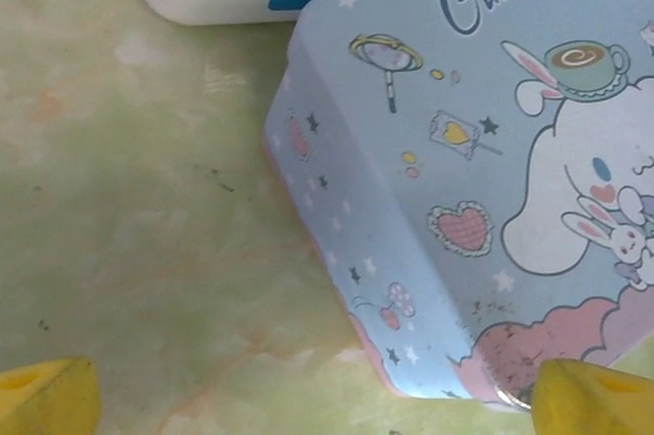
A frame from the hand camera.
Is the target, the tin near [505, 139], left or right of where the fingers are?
right

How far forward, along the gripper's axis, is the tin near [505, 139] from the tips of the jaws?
about 72 mm

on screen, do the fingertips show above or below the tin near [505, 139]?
below

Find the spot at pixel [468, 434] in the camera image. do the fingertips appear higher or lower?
higher

